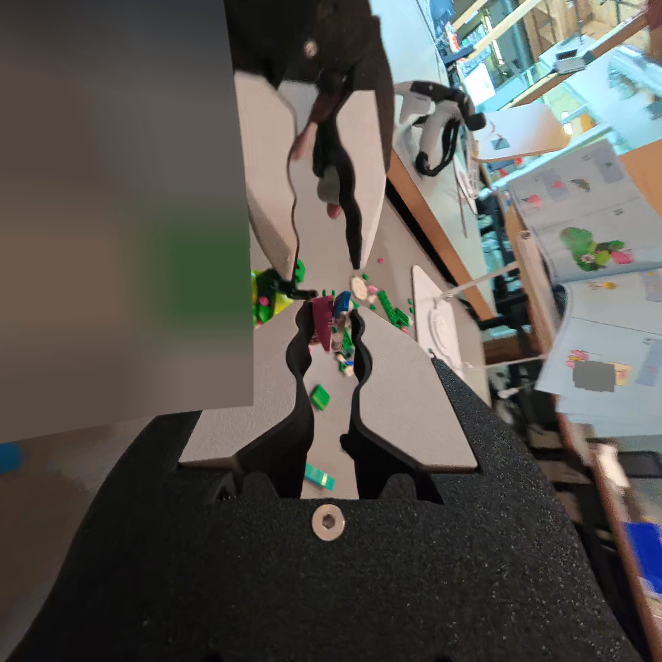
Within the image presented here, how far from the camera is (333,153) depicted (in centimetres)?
15.5

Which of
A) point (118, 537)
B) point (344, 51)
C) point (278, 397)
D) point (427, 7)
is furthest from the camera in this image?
point (427, 7)

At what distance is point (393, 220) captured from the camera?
0.494 m

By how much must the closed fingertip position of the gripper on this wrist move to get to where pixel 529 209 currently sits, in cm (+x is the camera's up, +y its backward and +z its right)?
(16.6, -26.0, 28.8)

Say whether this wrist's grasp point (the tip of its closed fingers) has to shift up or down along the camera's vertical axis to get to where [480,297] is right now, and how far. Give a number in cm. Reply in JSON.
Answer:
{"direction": "up", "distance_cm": 6.9}

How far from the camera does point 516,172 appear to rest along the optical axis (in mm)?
4903

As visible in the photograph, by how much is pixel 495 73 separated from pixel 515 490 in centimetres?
732.3

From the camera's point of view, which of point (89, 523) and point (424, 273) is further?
point (424, 273)

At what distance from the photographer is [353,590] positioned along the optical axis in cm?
4.2

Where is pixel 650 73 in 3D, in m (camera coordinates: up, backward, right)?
(3.389, -3.652, 4.200)

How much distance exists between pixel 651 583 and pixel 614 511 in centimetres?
27.5

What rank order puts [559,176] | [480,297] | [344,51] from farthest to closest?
[480,297]
[559,176]
[344,51]

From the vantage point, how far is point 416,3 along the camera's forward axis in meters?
1.342

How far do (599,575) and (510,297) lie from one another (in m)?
1.418

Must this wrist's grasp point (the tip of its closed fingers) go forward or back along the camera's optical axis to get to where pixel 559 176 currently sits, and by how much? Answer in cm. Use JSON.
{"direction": "forward", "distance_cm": 25.7}

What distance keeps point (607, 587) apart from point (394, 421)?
5.502 feet

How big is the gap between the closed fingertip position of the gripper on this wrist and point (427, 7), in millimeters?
2741

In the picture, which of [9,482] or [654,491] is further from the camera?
[654,491]

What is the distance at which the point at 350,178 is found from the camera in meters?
0.155

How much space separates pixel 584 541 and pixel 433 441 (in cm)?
171.8

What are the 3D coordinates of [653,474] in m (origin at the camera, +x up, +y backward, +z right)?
(-0.912, -1.767, 2.055)

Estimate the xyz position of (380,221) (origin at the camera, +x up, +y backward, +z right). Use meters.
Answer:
(0.178, -0.450, 0.080)

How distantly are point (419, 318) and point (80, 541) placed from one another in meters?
0.447

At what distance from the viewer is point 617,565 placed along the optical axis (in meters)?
1.099

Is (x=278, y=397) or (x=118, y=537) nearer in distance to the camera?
(x=118, y=537)

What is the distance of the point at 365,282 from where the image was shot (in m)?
0.360

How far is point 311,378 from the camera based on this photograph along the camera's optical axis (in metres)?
0.242
